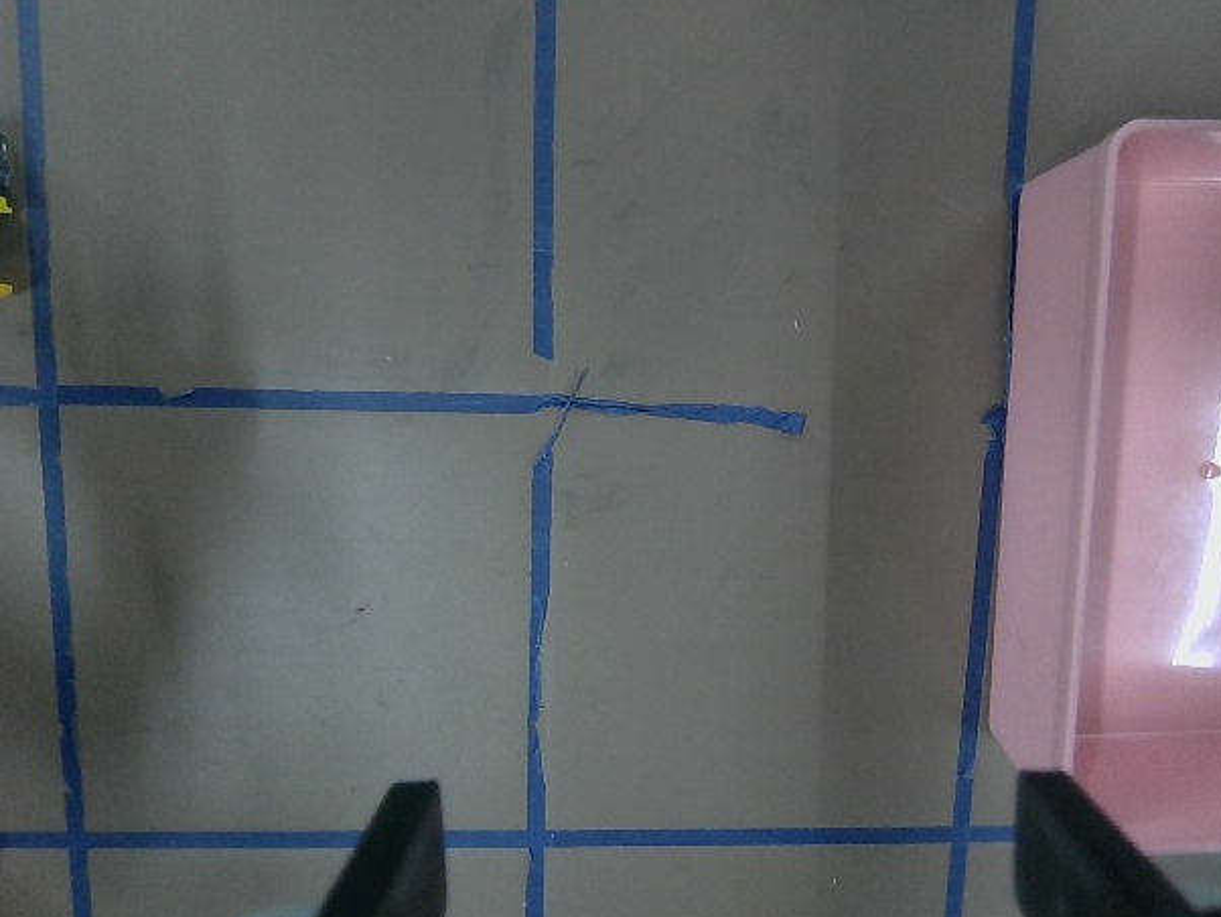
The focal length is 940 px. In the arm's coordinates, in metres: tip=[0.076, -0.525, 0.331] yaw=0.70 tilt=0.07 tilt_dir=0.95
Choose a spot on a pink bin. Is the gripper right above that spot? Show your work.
Pink bin: at (1146, 575)
Spot straight below the gripper: (639, 515)
Gap right in the picture: about 0.273 m
Gap up in the picture: about -0.040 m
Picture right, in the arm's axes = (cos(yaw), sin(yaw)) = (cos(0.70), sin(0.70)) = (0.765, 0.644)
Picture up, in the arm's axes = (-sin(yaw), cos(yaw)) = (-0.644, 0.765)
Move = gap right * picture right + gap up * picture up = 0.273 * (0.765, 0.644) + (-0.040) * (-0.644, 0.765) = (0.235, 0.145) m
Goal = tip + move = (0.076, -0.525) + (0.235, 0.145) = (0.311, -0.380) m
Distance to move = sqrt(0.235^2 + 0.145^2) = 0.276 m
Lined up (within 0.02 m)? 0.276 >= 0.02, so no
